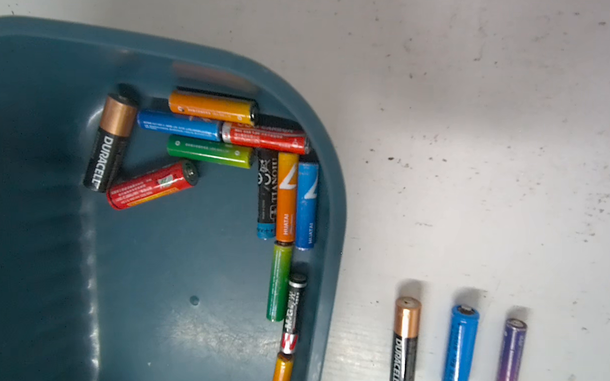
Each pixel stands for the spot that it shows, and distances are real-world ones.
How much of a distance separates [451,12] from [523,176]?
0.08 metres

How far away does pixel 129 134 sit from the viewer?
0.613ft

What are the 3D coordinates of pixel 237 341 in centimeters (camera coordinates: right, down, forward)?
(-4.0, 8.5, 19.6)

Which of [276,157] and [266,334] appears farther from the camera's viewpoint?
[266,334]

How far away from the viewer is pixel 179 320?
0.655ft

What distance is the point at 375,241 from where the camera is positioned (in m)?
0.18

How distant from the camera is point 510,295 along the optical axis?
169 millimetres

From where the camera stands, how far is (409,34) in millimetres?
160

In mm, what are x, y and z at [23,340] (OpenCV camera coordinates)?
(-148, 74, 178)

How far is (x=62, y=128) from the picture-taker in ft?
0.61

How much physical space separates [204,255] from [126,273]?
0.05m

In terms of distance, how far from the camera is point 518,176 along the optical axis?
161 millimetres

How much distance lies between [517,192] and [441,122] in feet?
0.16

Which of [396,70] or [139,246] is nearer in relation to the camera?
[396,70]

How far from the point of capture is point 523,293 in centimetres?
16.8

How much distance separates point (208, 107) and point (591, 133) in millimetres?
181

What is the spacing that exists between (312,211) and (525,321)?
127mm

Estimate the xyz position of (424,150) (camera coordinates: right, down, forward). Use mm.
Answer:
(60, -18, 166)

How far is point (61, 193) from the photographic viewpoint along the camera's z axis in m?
0.19

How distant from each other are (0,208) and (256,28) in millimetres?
143

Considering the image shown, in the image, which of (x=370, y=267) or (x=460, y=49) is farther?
(x=370, y=267)
